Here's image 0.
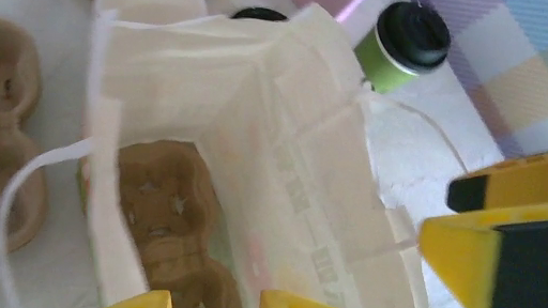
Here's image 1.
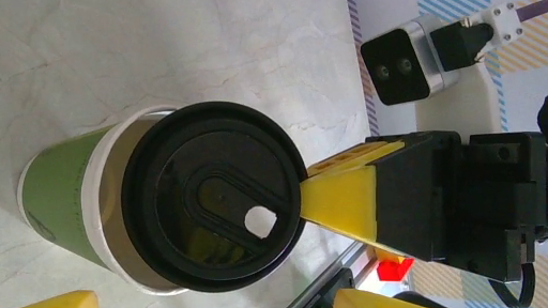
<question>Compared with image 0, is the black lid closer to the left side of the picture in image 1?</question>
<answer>yes</answer>
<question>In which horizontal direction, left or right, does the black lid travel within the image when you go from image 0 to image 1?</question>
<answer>left</answer>
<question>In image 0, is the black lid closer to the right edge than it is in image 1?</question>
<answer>yes</answer>
